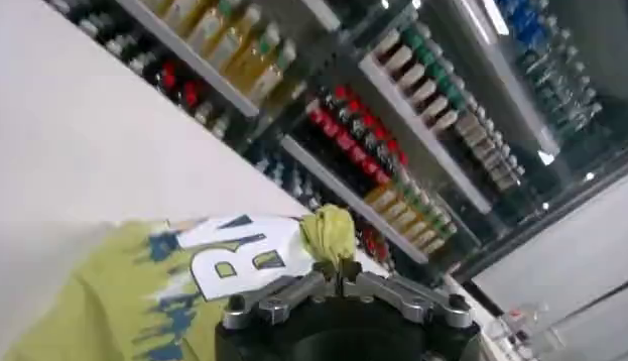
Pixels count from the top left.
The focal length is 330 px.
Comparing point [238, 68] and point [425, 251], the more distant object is point [425, 251].
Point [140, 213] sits 0.32m from the camera.
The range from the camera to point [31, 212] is 0.24m.
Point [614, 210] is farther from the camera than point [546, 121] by 1.00m.
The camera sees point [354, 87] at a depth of 1.35m.
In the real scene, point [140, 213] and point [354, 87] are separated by 1.16m, point to point.
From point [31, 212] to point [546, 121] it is 1.59m.
